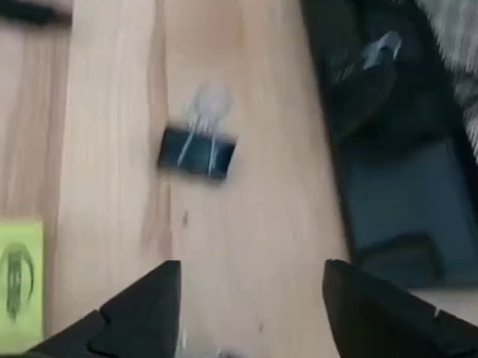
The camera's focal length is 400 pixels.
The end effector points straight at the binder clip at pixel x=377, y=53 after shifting seven centimetres right and six centimetres up.
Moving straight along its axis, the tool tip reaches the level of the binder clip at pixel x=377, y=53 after eleven centimetres.
